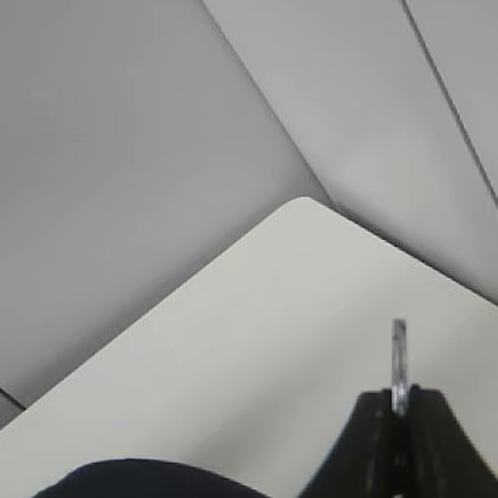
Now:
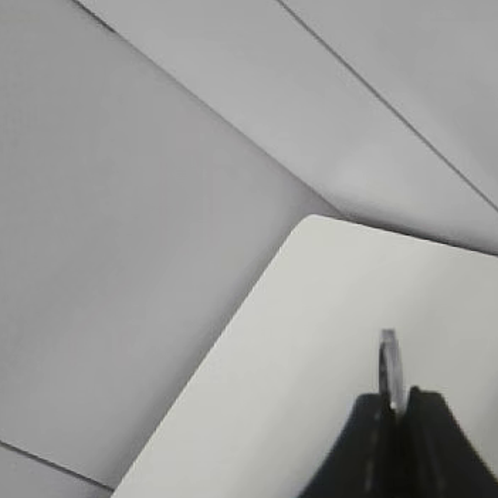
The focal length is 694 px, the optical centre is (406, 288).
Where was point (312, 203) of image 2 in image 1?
[308, 185]
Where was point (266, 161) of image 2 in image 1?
[276, 131]
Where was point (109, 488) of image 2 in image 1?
[21, 406]
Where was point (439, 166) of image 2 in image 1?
[484, 214]
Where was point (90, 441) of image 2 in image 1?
[14, 354]
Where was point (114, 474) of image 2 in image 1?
[30, 393]
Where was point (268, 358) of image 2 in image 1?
[232, 327]
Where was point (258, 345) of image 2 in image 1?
[222, 310]
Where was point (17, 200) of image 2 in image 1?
[19, 94]
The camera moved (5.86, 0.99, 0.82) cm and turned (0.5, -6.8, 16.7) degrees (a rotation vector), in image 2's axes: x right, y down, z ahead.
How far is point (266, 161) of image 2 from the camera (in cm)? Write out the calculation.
In image 1: (276, 131)
Lens distortion: small
Without the rotation = (276, 131) rotated by (-0.5, 6.8, -16.7) degrees = (321, 171)
Shift in x = 321 − 266 = 55 px
Pixels from centre = 321 − 406 = -85 px
Depth = (focal length × move right − pixels from centre × move ahead) ÷ shift = (694 × 5.86 − (-85) × 0.82) ÷ 55 = (4066.84 − (-69.7)) ÷ 55 = 4136.54 ÷ 55 = 75.2 cm
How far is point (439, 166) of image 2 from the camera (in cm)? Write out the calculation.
In image 1: (484, 214)
Lens distortion: small
Without the rotation = (484, 214) rotated by (-0.5, 6.8, -16.7) degrees = (543, 187)
Shift in x = 543 − 439 = 104 px
Pixels from centre = 543 − 406 = 137 px
Depth = (focal length × move right − pixels from centre × move ahead) ÷ shift = (694 × 5.86 − 137 × 0.82) ÷ 104 = (4066.84 − 112.34) ÷ 104 = 3954.5 ÷ 104 = 38.0 cm
